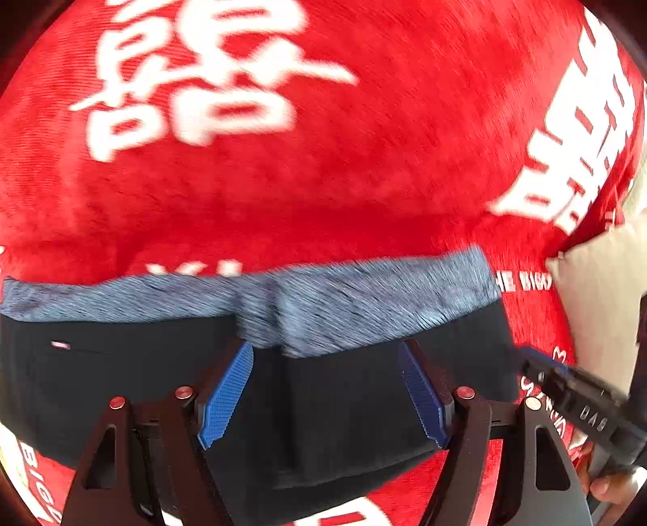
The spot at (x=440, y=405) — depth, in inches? 2.9 inches.
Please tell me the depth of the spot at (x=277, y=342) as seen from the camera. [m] 0.161 meters.
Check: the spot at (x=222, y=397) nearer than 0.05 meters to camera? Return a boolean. False
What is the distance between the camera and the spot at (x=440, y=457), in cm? 16.9 centimeters.
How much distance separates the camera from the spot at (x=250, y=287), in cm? 17.6 centimeters.
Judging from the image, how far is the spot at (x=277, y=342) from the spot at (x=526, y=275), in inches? 14.4 inches.
